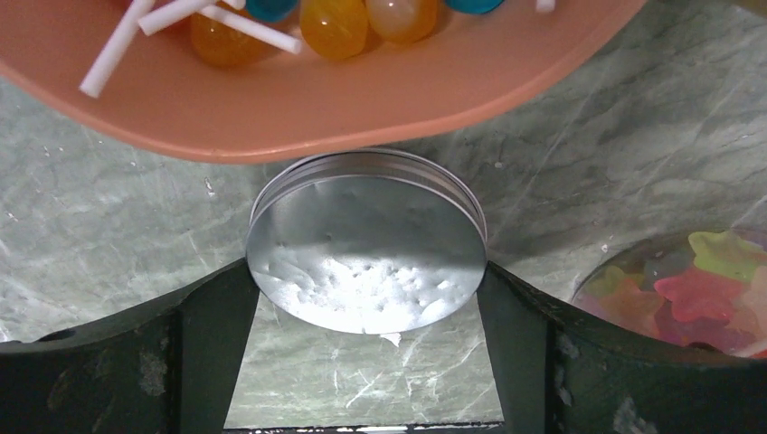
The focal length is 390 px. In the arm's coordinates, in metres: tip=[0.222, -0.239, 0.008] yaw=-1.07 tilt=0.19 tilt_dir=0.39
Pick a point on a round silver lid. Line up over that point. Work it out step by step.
Round silver lid: at (368, 258)
Where the gripper would land: (366, 265)
Gap right in the picture ~ 0.001 m
Gap up in the picture ~ 0.021 m
Picture right, in the arm's axes = (cos(yaw), sin(yaw)) = (cos(-1.07), sin(-1.07)) = (0.480, -0.877)
Picture up, in the arm's axes = (-sin(yaw), cos(yaw)) = (0.877, 0.480)
Move = gap right * picture right + gap up * picture up = 0.001 * (0.480, -0.877) + 0.021 * (0.877, 0.480) = (0.019, 0.009) m
New position = tip + move = (0.222, -0.239) + (0.019, 0.009) = (0.241, -0.230) m
Length of the move = sqrt(0.019**2 + 0.009**2) = 0.021 m
Already lined up (within 0.02 m)? 0.021 >= 0.02, so no
